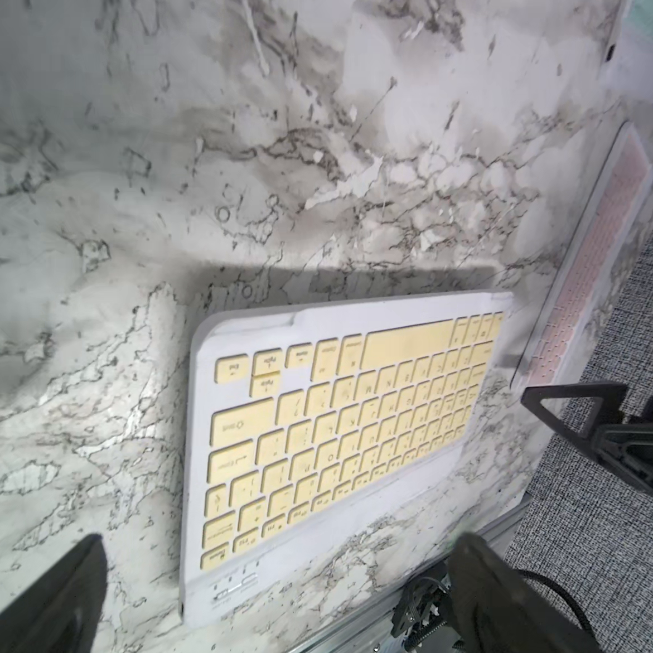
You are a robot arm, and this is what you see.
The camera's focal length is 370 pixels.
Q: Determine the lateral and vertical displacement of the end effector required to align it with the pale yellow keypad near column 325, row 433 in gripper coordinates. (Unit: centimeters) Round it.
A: Go 3 centimeters right and 4 centimeters down.
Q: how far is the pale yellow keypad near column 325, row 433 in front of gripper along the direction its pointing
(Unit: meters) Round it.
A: About 0.09 meters, forward only.
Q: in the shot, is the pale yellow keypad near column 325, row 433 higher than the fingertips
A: Yes.
